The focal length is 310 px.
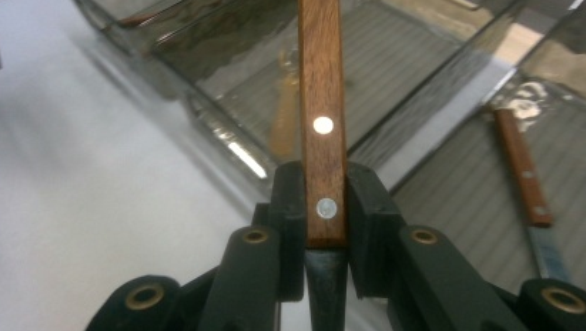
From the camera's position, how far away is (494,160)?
239 millimetres

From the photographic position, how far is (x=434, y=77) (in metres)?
0.18

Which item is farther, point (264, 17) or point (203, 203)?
point (264, 17)

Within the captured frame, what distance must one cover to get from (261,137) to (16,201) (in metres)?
0.20

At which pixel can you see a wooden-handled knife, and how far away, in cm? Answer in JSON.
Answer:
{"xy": [321, 102], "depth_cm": 8.7}

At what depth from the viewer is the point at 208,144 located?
0.26 metres

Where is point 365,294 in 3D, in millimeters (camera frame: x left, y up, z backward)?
(-17, -31, -74)

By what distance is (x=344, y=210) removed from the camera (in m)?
0.09

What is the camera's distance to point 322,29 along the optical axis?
9.0 cm

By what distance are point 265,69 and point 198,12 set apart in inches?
3.05

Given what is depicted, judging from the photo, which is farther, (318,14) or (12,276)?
(12,276)

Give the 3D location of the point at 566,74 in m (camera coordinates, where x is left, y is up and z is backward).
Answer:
(-0.236, 0.078, -0.264)

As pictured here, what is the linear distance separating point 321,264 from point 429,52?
0.947 feet

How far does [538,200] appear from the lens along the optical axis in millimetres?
210

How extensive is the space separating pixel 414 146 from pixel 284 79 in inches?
5.00

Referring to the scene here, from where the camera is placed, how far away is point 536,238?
205 mm

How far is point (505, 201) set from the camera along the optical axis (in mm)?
221

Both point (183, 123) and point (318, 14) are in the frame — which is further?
point (183, 123)
